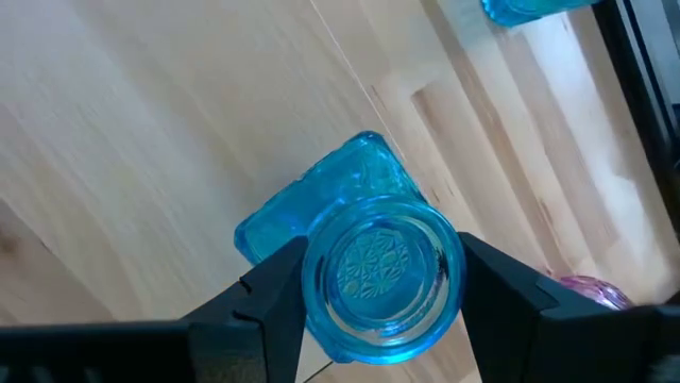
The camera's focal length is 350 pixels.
The actual distance between pixel 591,210 and pixel 598,229 is close to 2.2 cm.
The actual distance between pixel 459,149 and pixel 159,188 is close to 22.1 cm.
The actual distance between pixel 368,348 and pixel 187,259 is close to 15.1 cm.
Looking through the camera, pixel 459,149 is about 28.5 cm away.
In the depth comparison of pixel 159,188 and pixel 591,210, the closer one is pixel 159,188.
